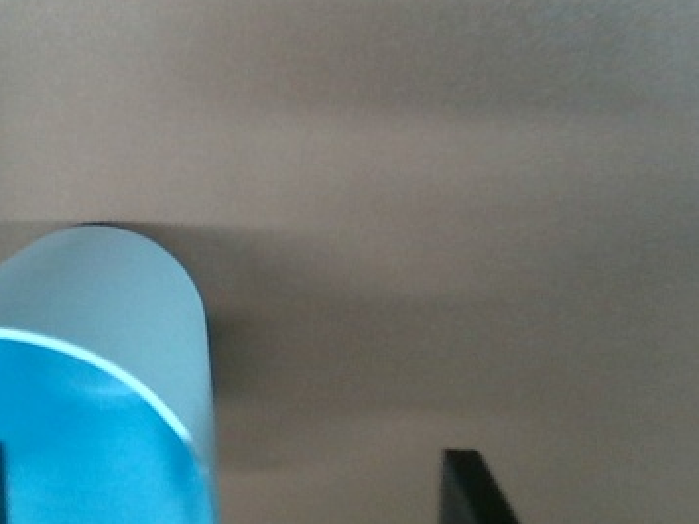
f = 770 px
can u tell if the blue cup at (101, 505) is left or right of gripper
Left.
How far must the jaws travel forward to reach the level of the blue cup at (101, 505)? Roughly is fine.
2 centimetres.
